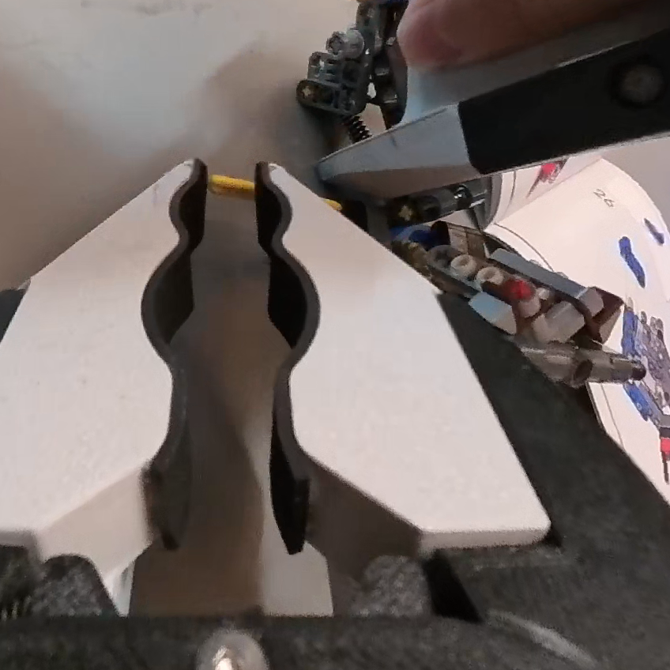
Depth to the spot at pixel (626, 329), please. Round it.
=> About 26 centimetres
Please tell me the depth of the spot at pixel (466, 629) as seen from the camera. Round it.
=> About 6 centimetres
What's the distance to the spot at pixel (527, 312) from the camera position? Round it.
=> About 15 centimetres
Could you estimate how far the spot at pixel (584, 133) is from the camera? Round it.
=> About 11 centimetres
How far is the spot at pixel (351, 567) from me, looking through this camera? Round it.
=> About 8 centimetres
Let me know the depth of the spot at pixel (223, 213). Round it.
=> About 16 centimetres
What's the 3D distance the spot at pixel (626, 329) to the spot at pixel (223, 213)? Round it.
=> About 17 centimetres
